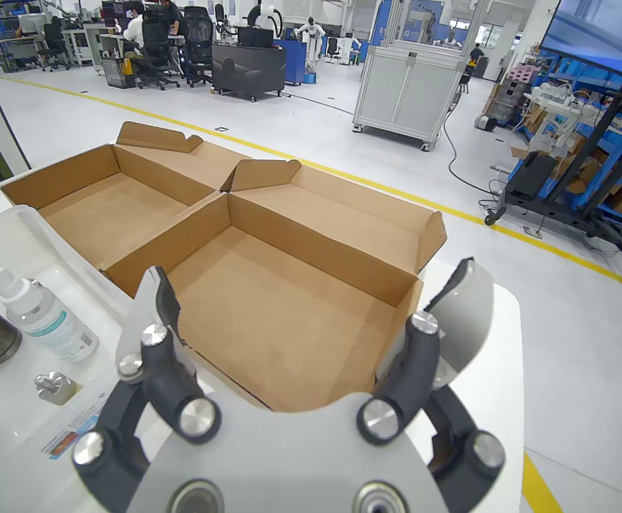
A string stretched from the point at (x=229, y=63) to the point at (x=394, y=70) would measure 220.7 cm.
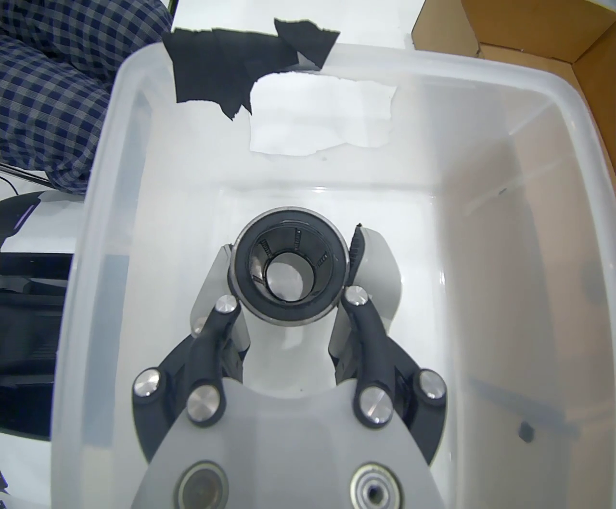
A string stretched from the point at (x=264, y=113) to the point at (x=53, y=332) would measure 57.5 cm.
